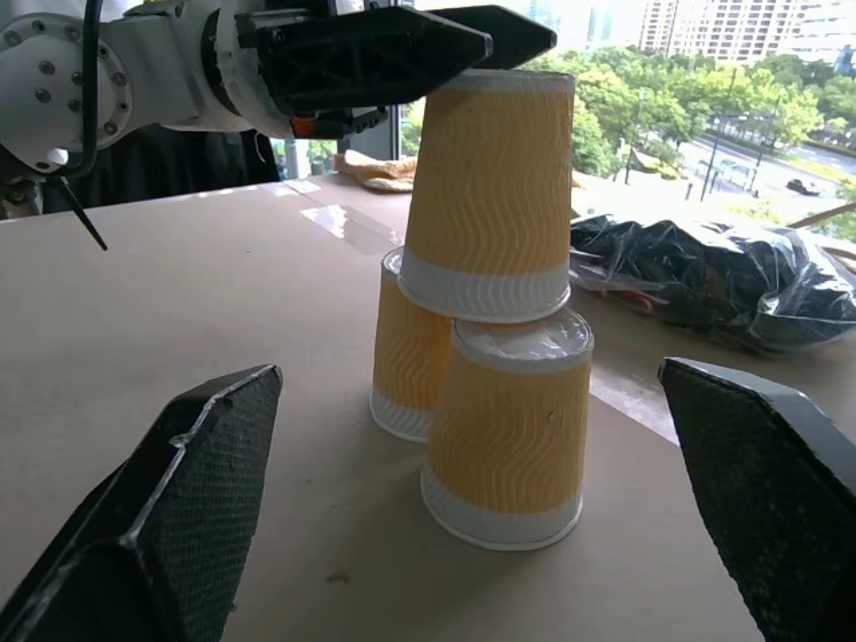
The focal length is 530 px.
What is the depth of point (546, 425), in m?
0.194
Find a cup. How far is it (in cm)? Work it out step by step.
Location: (506, 444)
Opposite edges: (498, 548), (513, 325)
Apparent size = √((513 - 498)² + (548 - 325)²) = 224 px
True size ≈ 8.6 cm
Depth = focal length · true size / apparent size = 530 · 8.6 / 224 = 20.3 cm
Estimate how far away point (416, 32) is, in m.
0.162
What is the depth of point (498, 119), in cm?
17.2
